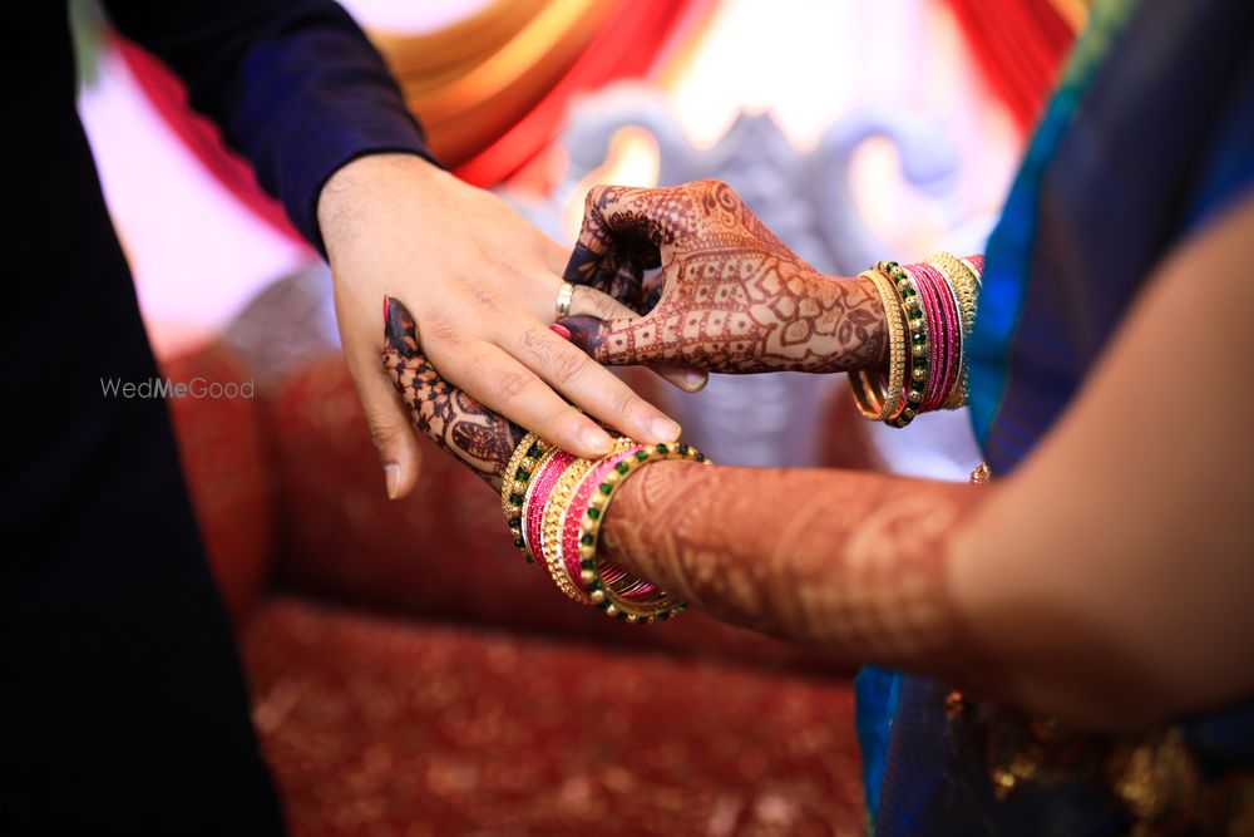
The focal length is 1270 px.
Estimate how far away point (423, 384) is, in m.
0.535
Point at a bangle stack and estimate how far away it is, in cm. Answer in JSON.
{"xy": [576, 517], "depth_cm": 46.2}
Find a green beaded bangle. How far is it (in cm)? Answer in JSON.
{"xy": [593, 533], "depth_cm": 45.7}
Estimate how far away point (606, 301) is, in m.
0.551
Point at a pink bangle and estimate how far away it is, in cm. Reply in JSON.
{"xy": [578, 517], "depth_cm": 46.1}
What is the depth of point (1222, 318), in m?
0.317
